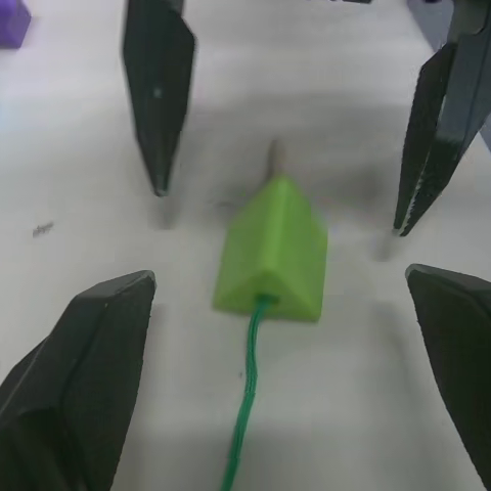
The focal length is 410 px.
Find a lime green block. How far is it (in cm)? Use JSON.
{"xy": [276, 242], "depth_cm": 10.3}
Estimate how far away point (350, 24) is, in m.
0.208
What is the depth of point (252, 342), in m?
0.113
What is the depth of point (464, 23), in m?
0.101
